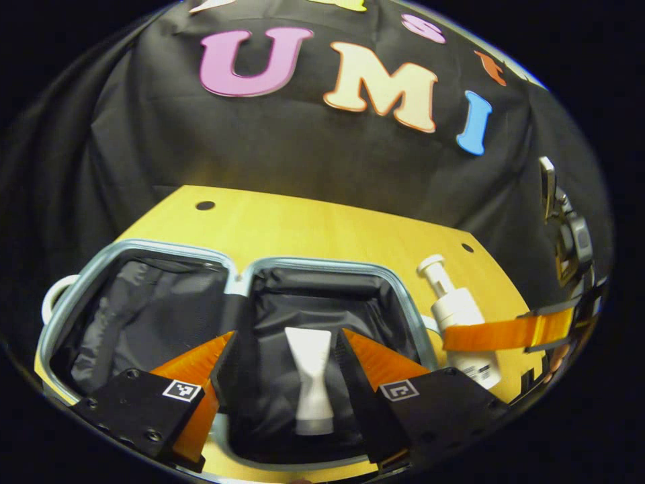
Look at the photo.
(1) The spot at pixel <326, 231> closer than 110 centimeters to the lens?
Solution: yes
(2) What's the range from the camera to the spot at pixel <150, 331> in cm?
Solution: The camera is 17.9 centimeters from the spot at pixel <150, 331>.
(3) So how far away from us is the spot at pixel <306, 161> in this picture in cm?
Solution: Approximately 60.1 centimeters.
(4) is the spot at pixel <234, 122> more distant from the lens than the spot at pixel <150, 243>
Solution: yes
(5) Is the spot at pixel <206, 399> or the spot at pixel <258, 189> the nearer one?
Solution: It looks like the spot at pixel <206, 399> is nearer.
